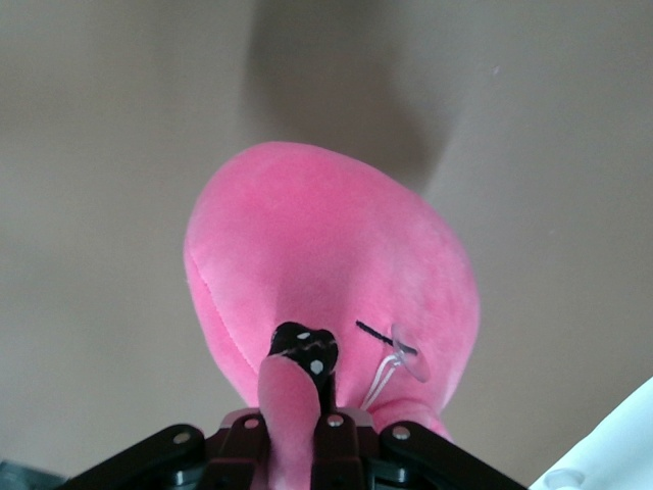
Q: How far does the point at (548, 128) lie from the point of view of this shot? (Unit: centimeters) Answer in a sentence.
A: Seen from the camera, the point at (548, 128) lies at a depth of 35.9 centimeters.
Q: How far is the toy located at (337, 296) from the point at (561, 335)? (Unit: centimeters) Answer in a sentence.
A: The toy located at (337, 296) and the point at (561, 335) sit about 38.6 centimeters from each other.
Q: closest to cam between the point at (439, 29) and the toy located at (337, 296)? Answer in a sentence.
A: The nearer to the camera, of the point at (439, 29) and the toy located at (337, 296), is the toy located at (337, 296).
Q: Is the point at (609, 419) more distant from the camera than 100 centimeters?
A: No.
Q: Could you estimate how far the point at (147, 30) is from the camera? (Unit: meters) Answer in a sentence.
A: The point at (147, 30) has a depth from the camera of 0.354 meters.
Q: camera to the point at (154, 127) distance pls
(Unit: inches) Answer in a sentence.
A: The point at (154, 127) sits 15.7 inches from the camera.
